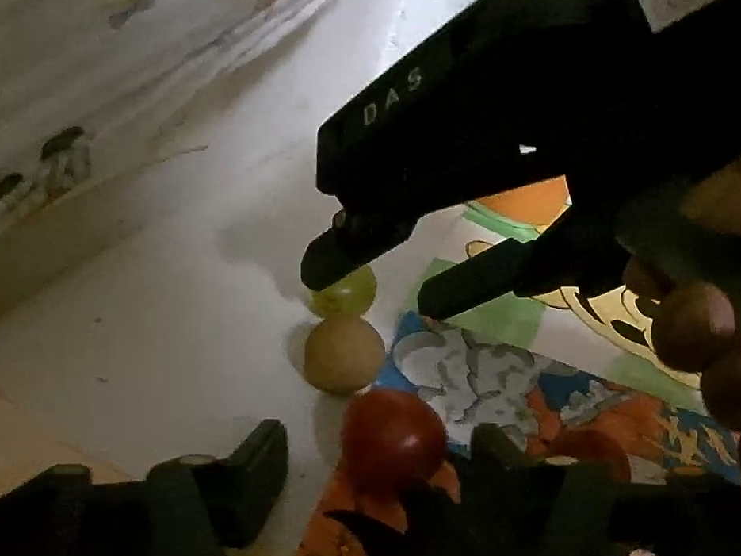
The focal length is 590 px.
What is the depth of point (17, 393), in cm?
14.6
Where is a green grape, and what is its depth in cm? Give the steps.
Position in the image: (353, 296)
Edges: (316, 314), (376, 283)
Size in the image = √((376 - 316)² + (314 - 283)²) = 68 px
Actual size ≈ 2.6 cm
Distance = focal length · actual size / size in the image = 590 · 2.6 / 68 = 22.6 cm
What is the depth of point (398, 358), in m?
0.221
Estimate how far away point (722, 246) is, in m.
0.116
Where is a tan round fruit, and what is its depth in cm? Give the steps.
Position in the image: (343, 357)
Edges: (304, 355), (384, 355)
Size in the image = 384 - 304 = 80 px
Actual size ≈ 2.6 cm
Distance = focal length · actual size / size in the image = 590 · 2.6 / 80 = 19.2 cm
